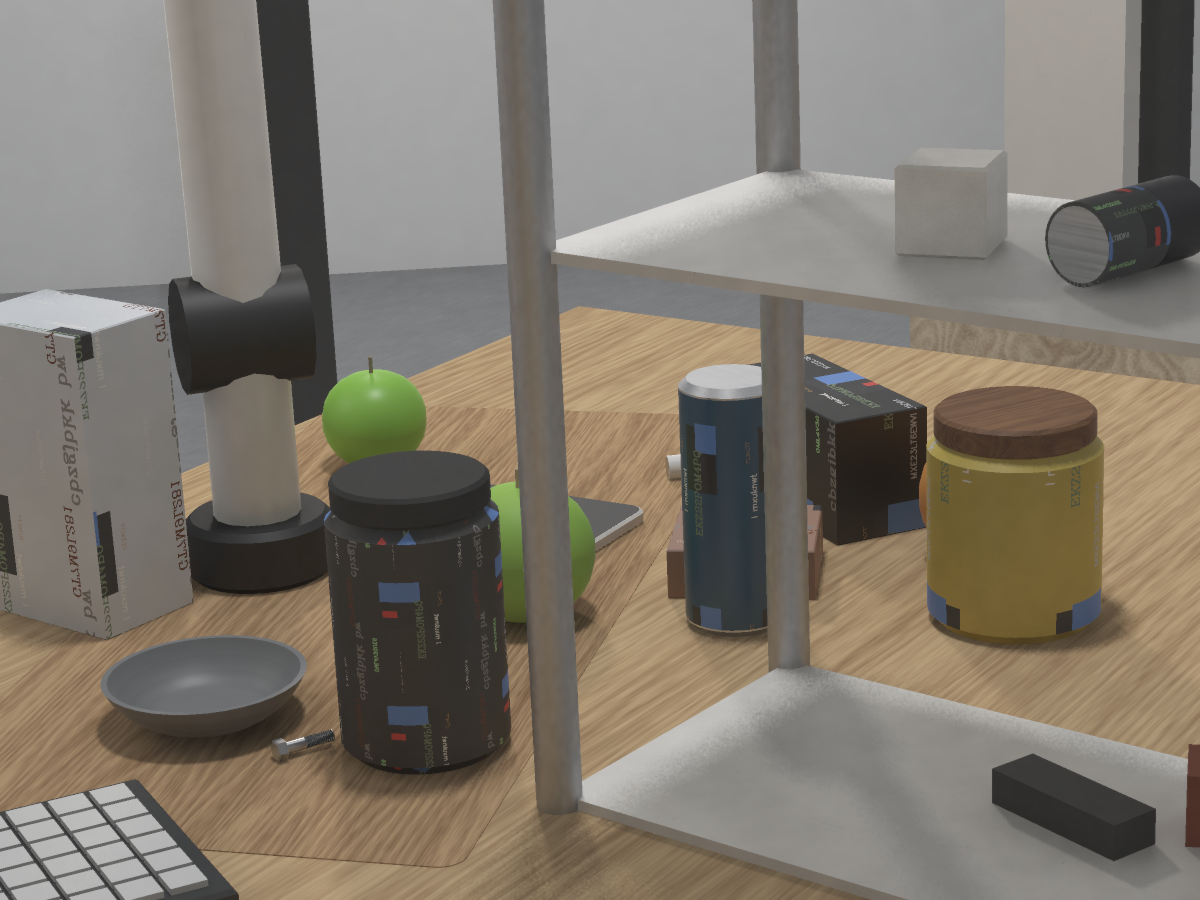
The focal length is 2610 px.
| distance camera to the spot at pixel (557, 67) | 16 feet. |
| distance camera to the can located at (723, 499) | 4 feet. |
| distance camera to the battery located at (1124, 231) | 3 feet. |
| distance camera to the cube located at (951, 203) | 3 feet. |
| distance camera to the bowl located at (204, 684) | 4 feet. |
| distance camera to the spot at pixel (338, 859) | 4 feet. |
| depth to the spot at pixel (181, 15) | 4 feet. |
